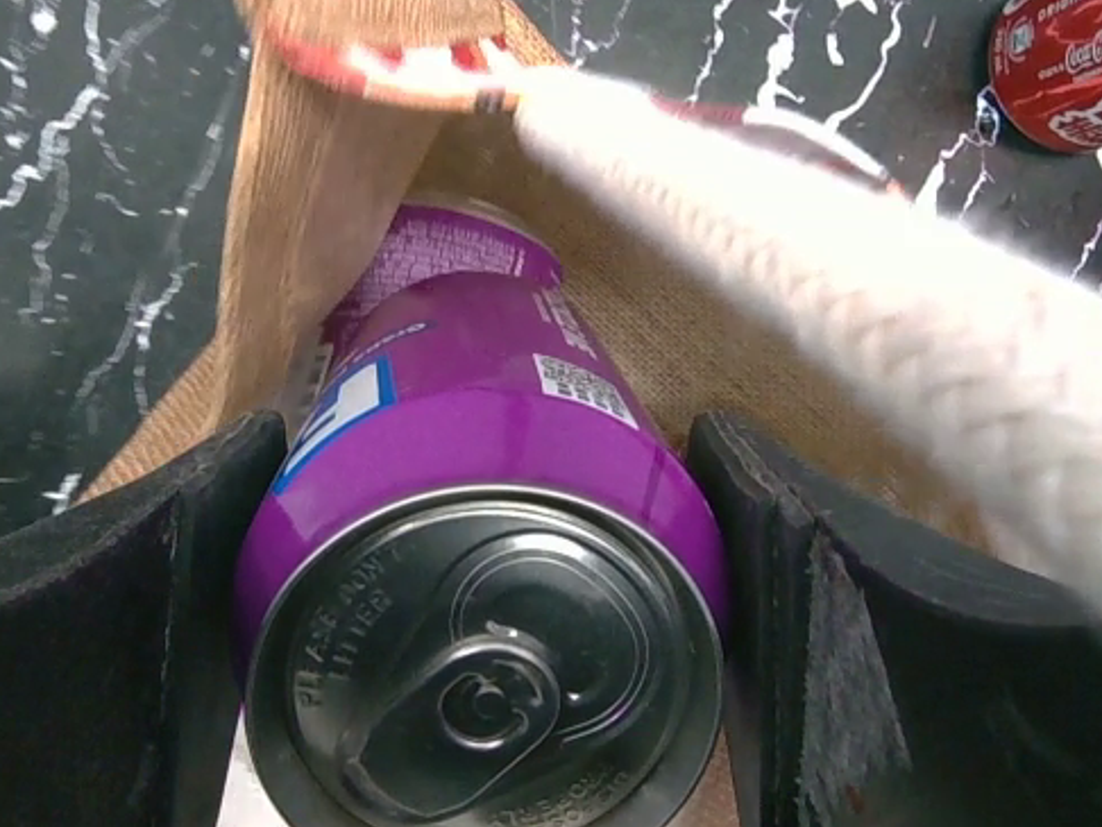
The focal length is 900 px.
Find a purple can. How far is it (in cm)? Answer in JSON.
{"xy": [484, 590], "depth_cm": 9.6}
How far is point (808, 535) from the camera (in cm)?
9.6
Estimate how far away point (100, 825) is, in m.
0.084
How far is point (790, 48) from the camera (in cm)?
31.8
